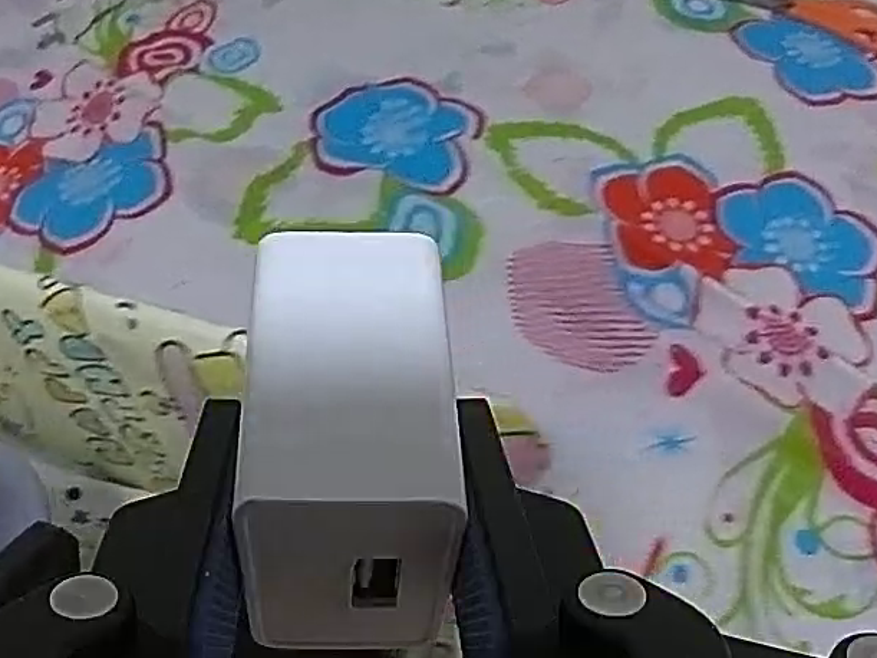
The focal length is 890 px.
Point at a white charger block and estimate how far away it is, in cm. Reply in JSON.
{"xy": [346, 500], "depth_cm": 9.0}
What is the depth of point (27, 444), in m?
0.25
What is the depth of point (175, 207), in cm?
35.8
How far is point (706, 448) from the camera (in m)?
0.25
